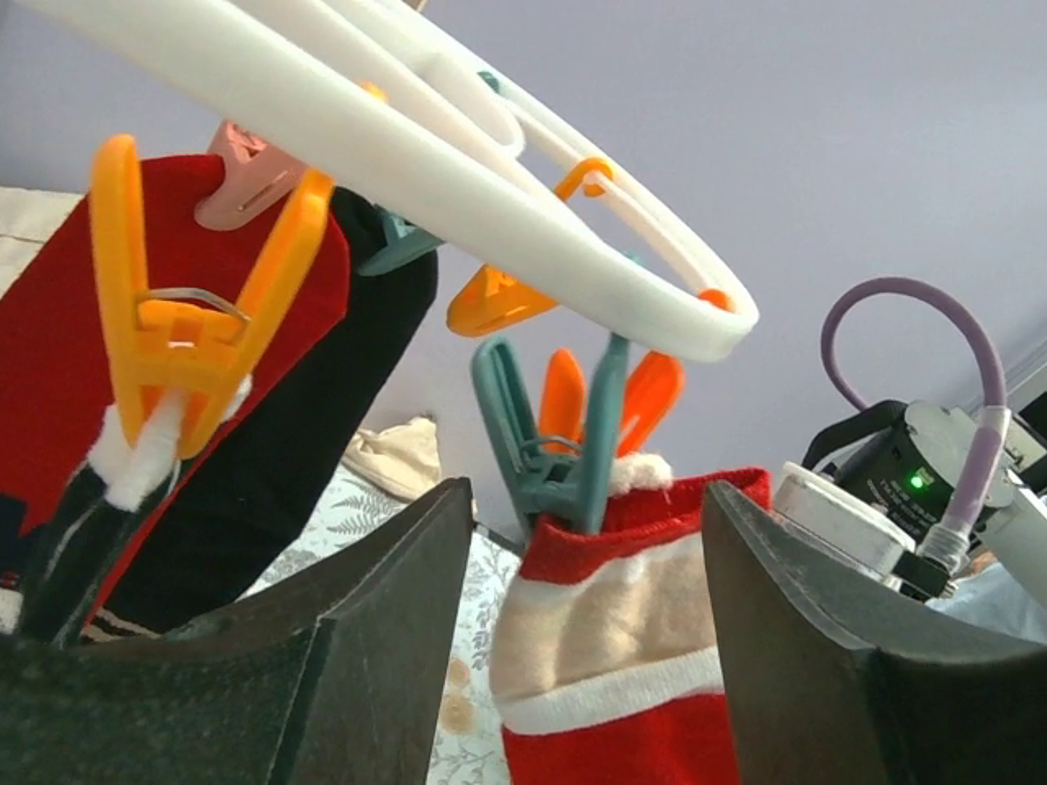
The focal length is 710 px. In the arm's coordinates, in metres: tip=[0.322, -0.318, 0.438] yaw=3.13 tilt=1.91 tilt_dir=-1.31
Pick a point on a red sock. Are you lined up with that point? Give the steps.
Red sock: at (630, 589)
Spot straight below the gripper: (587, 488)
Gap right in the picture ~ 0.031 m
Gap up in the picture ~ 0.011 m (as if seen from straight overhead; perspective puts the point's pixel below the landing spot)
Picture right, in the arm's axes = (cos(yaw), sin(yaw)) = (cos(3.13), sin(3.13)) = (-1.000, 0.012)
Picture up, in the arm's axes = (-sin(yaw), cos(yaw)) = (-0.012, -1.000)
Move = gap right * picture right + gap up * picture up = 0.031 * (-1.000, 0.012) + 0.011 * (-0.012, -1.000) = (-0.031, -0.011) m
Target = tip + move = (0.322, -0.318) + (-0.031, -0.011) = (0.291, -0.329) m
Length of the move = sqrt((-0.031)**2 + (-0.011)**2) = 0.033 m
Lined up (within 0.02 m)? 0.033 >= 0.02, so no
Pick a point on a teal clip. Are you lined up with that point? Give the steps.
Teal clip: at (557, 481)
Spot straight below the gripper: (587, 488)
Gap right in the picture ~ -0.003 m
Gap up in the picture ~ 0.007 m
Picture right, in the arm's axes = (cos(yaw), sin(yaw)) = (cos(3.13), sin(3.13)) = (-1.000, 0.012)
Picture up, in the arm's axes = (-sin(yaw), cos(yaw)) = (-0.012, -1.000)
Move = gap right * picture right + gap up * picture up = -0.003 * (-1.000, 0.012) + 0.007 * (-0.012, -1.000) = (0.003, -0.007) m
Target = tip + move = (0.322, -0.318) + (0.003, -0.007) = (0.325, -0.325) m
Length of the move = sqrt(0.003**2 + (-0.007)**2) = 0.008 m
Lined up (within 0.02 m)? 0.008 < 0.02, so yes
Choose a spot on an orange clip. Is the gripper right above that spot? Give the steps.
Orange clip: at (187, 347)
Spot straight below the gripper: (587, 488)
Gap right in the picture ~ -0.073 m
Gap up in the picture ~ -0.031 m (as if seen from straight overhead; perspective puts the point's pixel above the landing spot)
Picture right, in the arm's axes = (cos(yaw), sin(yaw)) = (cos(3.13), sin(3.13)) = (-1.000, 0.012)
Picture up, in the arm's axes = (-sin(yaw), cos(yaw)) = (-0.012, -1.000)
Move = gap right * picture right + gap up * picture up = -0.073 * (-1.000, 0.012) + (-0.031) * (-0.012, -1.000) = (0.073, 0.030) m
Target = tip + move = (0.322, -0.318) + (0.073, 0.030) = (0.395, -0.288) m
Length of the move = sqrt(0.073**2 + 0.030**2) = 0.079 m
Lined up (within 0.02 m)? 0.079 >= 0.02, so no
